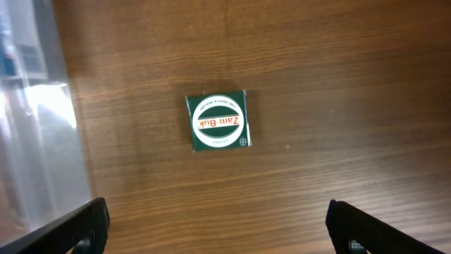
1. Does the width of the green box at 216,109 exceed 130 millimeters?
No
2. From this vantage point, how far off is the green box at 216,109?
249 millimeters
